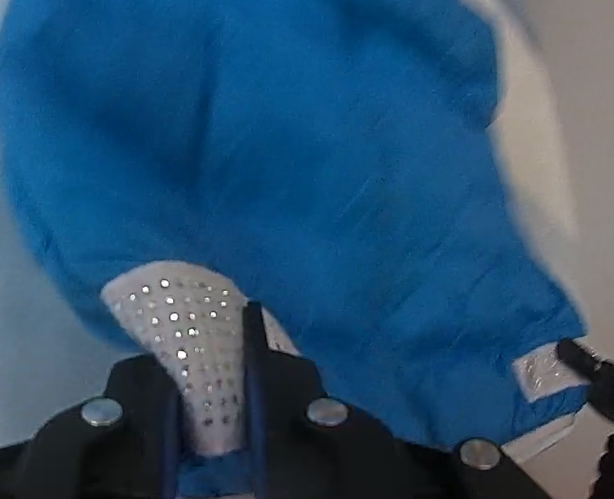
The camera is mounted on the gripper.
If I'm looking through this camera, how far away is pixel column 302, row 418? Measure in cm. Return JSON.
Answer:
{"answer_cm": 7.9}
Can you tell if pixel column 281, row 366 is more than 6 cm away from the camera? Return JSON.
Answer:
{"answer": true}
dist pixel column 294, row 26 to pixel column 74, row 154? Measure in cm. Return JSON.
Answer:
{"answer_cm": 15.8}
